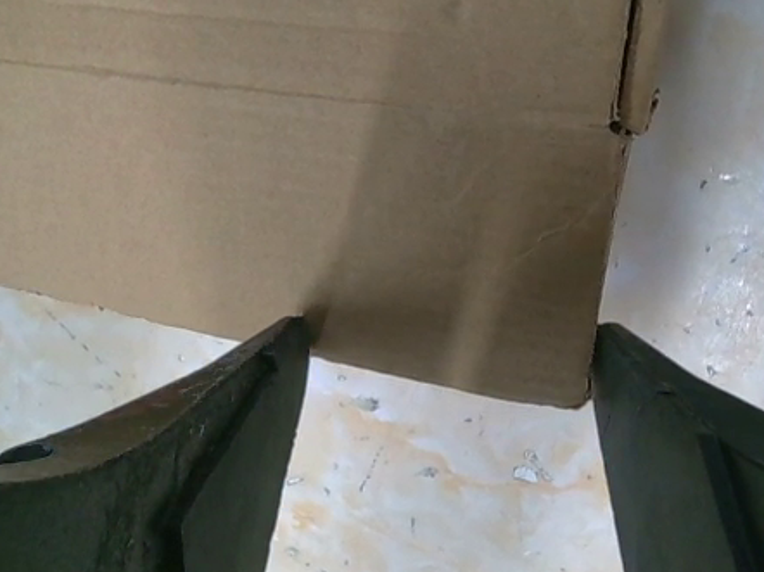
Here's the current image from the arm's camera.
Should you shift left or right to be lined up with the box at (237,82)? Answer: Easy: left.
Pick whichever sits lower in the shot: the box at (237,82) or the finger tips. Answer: In the shot, the finger tips appear lower than the box at (237,82).
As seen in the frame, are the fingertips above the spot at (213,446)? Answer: Yes.
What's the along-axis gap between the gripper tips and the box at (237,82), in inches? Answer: 1.2 inches.
